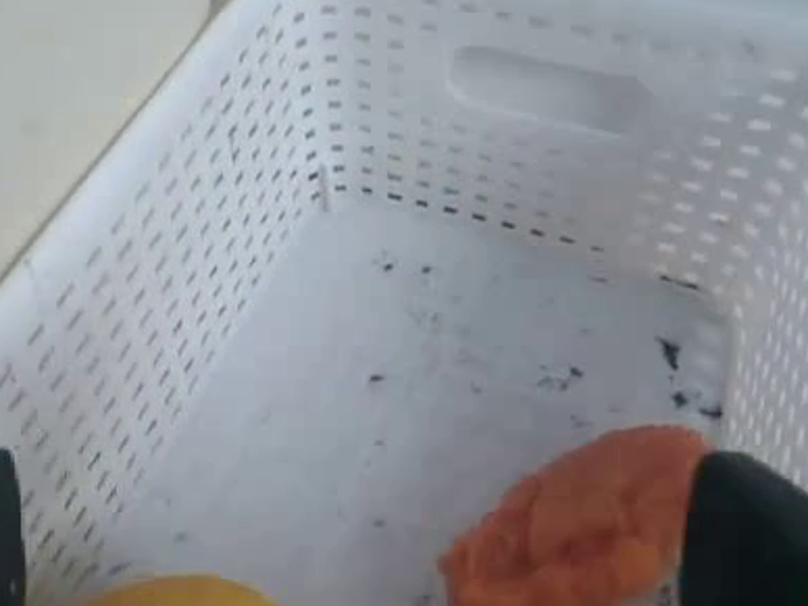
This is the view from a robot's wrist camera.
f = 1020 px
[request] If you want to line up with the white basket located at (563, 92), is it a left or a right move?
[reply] Right.
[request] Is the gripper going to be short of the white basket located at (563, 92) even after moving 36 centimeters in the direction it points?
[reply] No.
